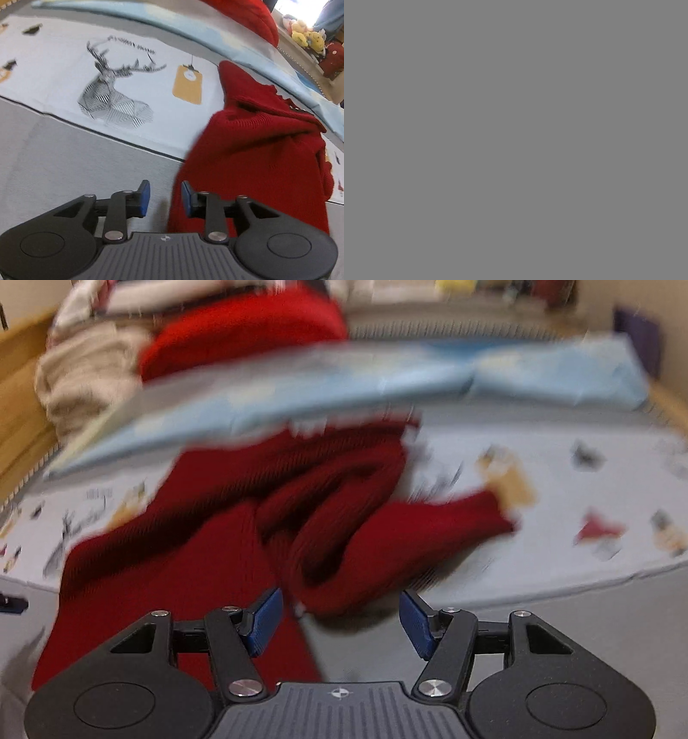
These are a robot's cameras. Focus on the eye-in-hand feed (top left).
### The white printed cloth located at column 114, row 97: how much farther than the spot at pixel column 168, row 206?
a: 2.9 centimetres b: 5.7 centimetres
b

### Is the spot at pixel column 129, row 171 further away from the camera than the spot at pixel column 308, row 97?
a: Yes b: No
b

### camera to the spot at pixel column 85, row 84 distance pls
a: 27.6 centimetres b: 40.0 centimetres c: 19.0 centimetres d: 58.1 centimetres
a

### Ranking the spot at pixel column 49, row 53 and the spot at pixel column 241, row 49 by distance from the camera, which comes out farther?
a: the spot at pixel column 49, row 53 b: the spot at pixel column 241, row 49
b

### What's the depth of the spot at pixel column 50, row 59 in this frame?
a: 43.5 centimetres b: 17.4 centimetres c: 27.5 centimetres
c

